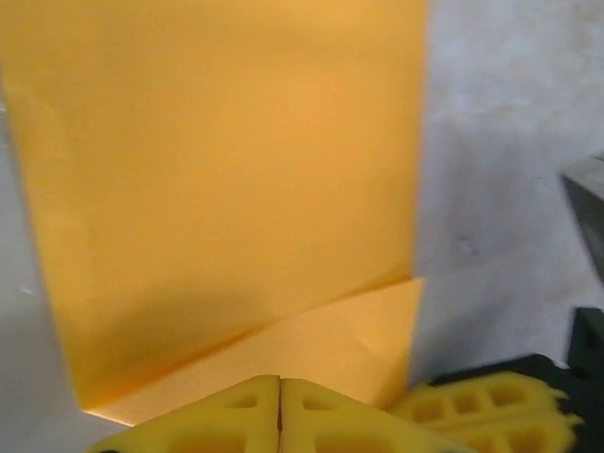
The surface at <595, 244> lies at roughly 135 mm from the camera.
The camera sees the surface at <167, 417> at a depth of 73 mm.
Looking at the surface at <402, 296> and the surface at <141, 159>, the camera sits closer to the surface at <141, 159>.
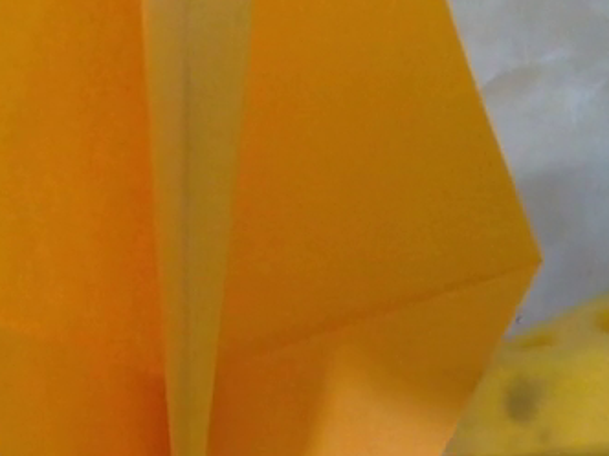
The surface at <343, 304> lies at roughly 90 mm from the camera.
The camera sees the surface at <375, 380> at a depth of 94 mm.
